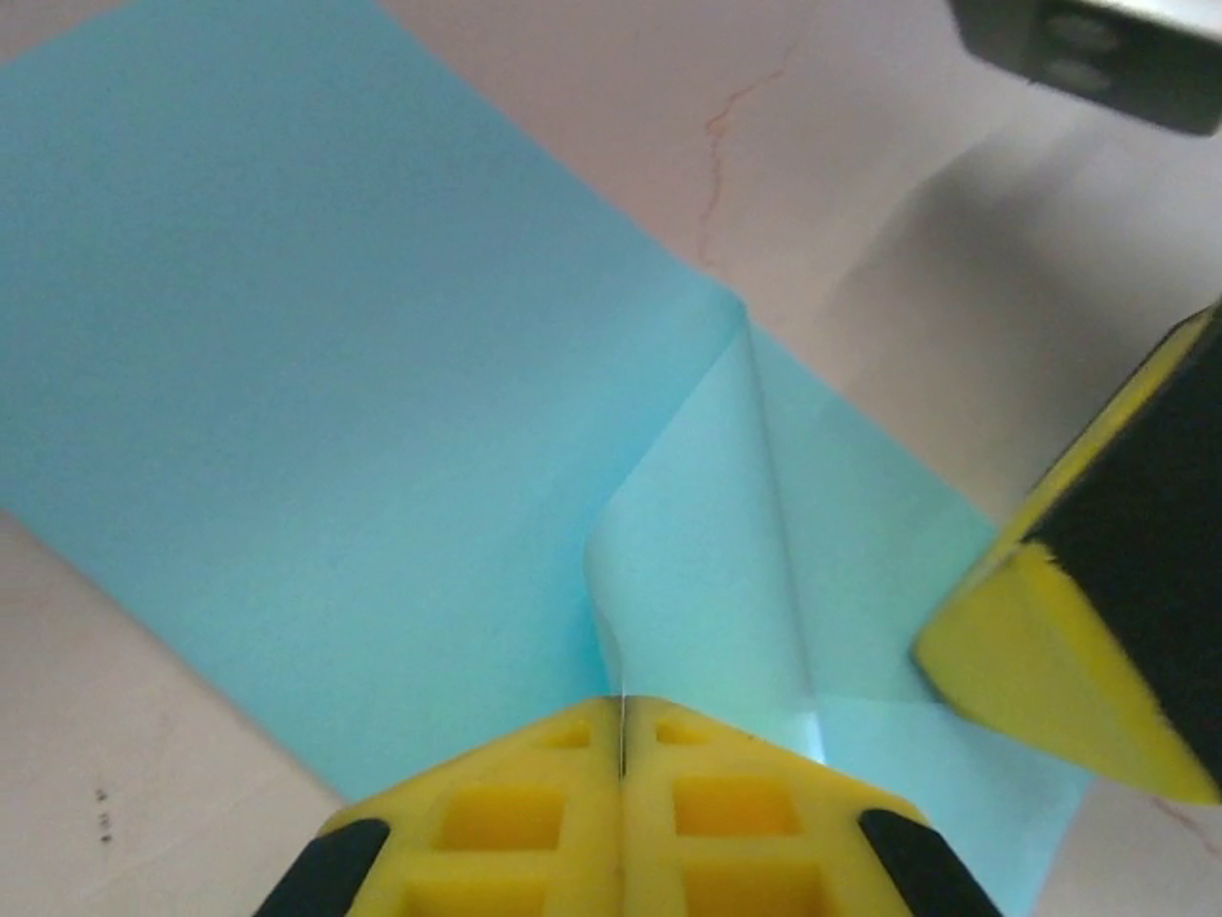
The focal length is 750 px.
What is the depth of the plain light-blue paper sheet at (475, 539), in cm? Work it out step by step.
Real size ≈ 10.0 cm
Endpoints: (300, 757), (692, 271)
Size in the image = √((692 − 300)² + (757 − 271)²) = 624 px
Depth = focal length × real size / size in the image = 750 × 10.0 / 624 = 12.0 cm
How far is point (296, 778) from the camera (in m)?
0.102
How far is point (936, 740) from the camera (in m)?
0.121
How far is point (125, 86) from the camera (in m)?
0.122
